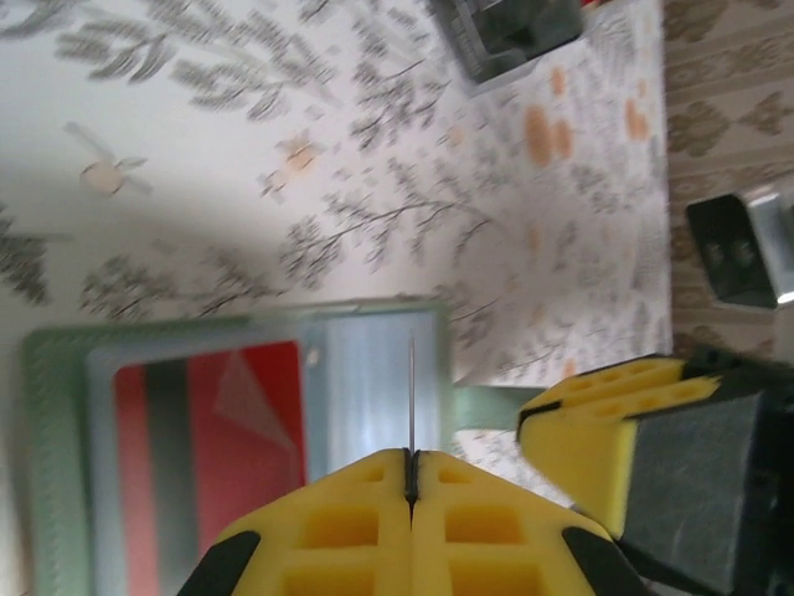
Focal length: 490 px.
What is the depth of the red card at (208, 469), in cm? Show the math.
Real span ~ 5.3 cm
Edges: (119, 475), (304, 464)
Span in pixels = sqrt((304 - 119)**2 + (475 - 464)**2) = 185 px
Depth = focal length * real span / span in pixels = 490 * 5.3 / 185 = 14.0 cm
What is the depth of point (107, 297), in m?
0.120
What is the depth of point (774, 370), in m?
0.149
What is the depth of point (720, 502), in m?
0.133
